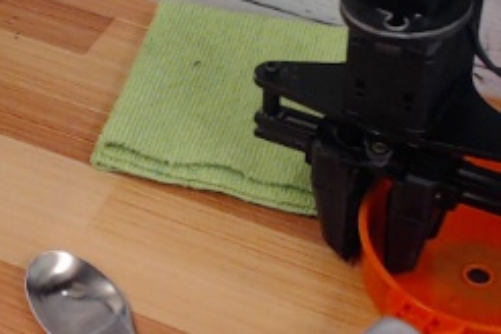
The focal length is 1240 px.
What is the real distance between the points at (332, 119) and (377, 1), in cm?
5.3
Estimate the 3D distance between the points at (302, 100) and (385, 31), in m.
0.057
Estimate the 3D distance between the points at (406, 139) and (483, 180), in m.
0.032
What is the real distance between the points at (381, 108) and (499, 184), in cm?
4.8
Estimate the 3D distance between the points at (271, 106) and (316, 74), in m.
0.020
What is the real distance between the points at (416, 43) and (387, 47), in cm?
1.5
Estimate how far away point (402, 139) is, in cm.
40.4
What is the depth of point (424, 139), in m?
0.402
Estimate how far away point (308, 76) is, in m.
0.432
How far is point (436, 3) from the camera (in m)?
0.366
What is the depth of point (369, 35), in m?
0.375
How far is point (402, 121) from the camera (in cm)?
40.0
